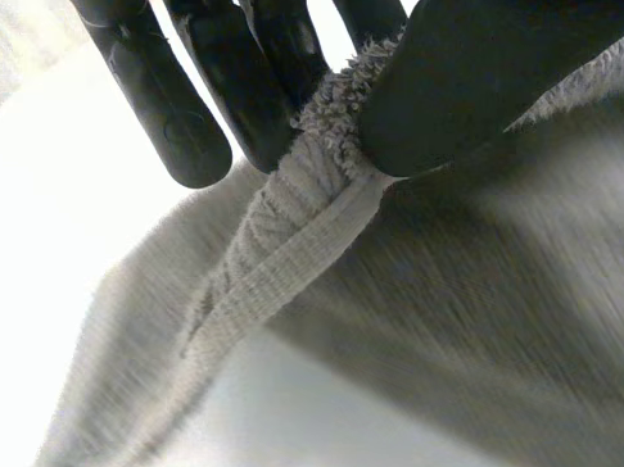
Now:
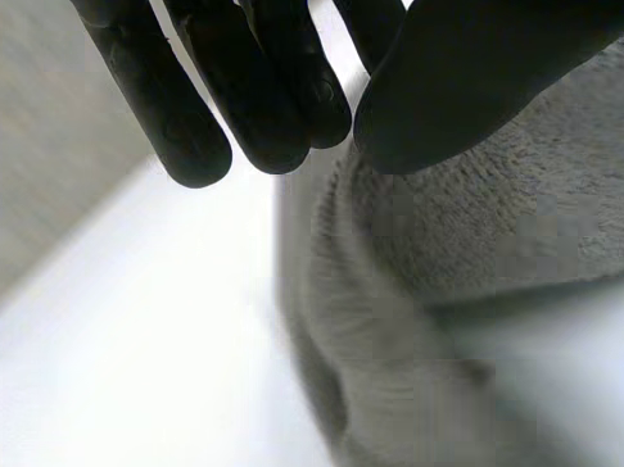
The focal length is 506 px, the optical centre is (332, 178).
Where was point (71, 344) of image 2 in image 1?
[87, 111]
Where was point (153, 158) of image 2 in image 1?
out of view
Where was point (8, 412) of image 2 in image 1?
[18, 160]
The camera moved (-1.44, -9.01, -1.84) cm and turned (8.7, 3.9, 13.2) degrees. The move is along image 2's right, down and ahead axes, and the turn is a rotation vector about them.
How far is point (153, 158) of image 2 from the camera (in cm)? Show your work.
Match in image 1: out of view, so can't triangulate
Estimated depth ≈ 66.7 cm
